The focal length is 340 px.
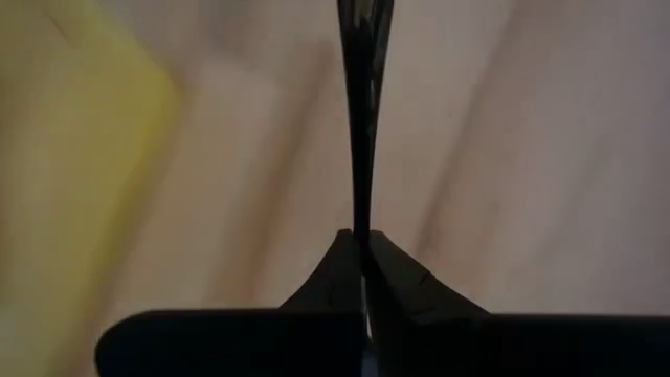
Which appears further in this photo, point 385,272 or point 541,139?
point 541,139

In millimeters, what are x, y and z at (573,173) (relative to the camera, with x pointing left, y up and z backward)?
(-122, 10, -175)

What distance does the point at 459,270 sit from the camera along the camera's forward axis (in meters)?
0.18

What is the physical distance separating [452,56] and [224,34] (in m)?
0.11

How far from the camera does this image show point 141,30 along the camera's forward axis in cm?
16.4

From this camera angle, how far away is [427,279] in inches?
2.91

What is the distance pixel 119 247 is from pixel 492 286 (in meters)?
0.20

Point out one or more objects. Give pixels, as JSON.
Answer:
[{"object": "thin dark utensil handle", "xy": [364, 115]}]

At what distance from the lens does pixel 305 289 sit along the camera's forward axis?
0.07 meters

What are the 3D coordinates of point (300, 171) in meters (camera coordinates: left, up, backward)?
(0.019, 0.010, -0.172)

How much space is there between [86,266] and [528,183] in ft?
0.76

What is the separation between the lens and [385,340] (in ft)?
0.25

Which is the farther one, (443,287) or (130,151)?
(130,151)

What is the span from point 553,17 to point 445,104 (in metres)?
0.07

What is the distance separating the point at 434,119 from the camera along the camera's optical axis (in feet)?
0.56

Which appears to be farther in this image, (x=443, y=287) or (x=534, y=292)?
(x=534, y=292)

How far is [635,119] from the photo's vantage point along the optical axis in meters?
0.17

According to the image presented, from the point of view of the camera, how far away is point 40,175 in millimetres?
167
